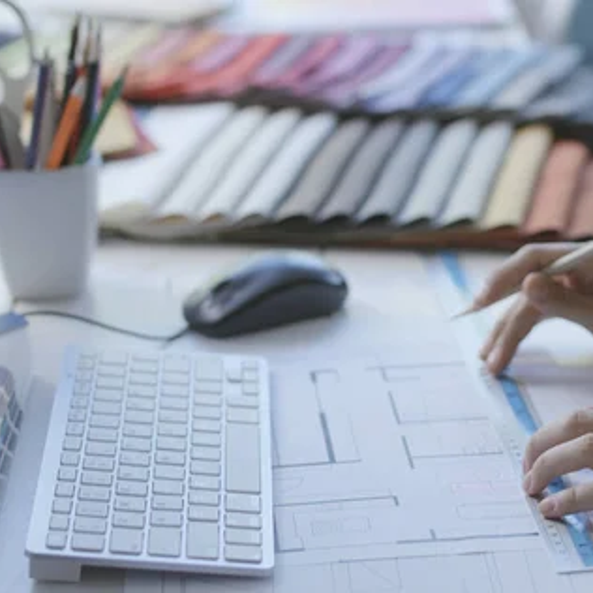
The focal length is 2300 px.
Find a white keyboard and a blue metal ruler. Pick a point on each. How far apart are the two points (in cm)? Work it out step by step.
White keyboard: at (156, 466), depth ≈ 134.1 cm
Blue metal ruler: at (518, 430), depth ≈ 143.1 cm
Difference in the image plane ≈ 21.2 cm
Depth difference = 143.1 - 134.1 = 9.0 cm
Straight-line distance = √(difference in the image plane² + depth difference²) = √(21.2² + 9.0²) = 23.0 cm
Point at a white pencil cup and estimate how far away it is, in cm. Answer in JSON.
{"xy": [44, 228], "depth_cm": 158.8}
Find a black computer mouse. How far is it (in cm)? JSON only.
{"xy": [265, 295], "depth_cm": 156.5}
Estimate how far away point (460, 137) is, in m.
1.887
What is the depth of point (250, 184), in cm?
177.8
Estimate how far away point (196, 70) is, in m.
2.048
